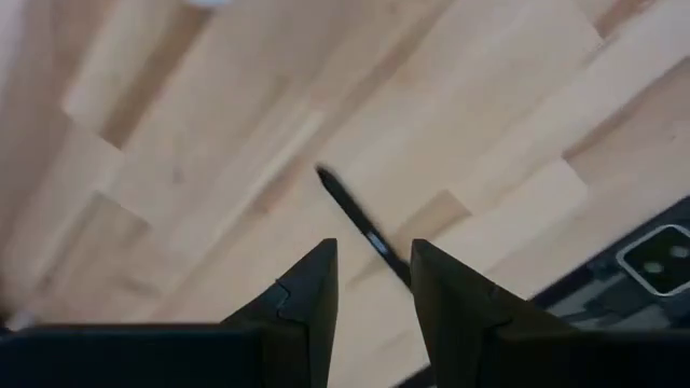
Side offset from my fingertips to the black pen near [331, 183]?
That's 22 mm left.
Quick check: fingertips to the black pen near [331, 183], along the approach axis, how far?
About 138 mm along the axis.
